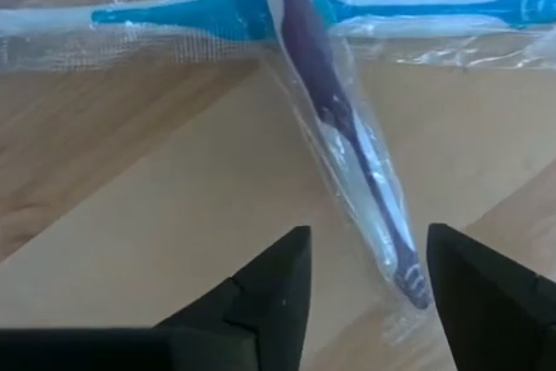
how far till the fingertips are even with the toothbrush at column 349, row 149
0.3 in
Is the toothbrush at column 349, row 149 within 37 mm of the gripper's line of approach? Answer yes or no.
Yes
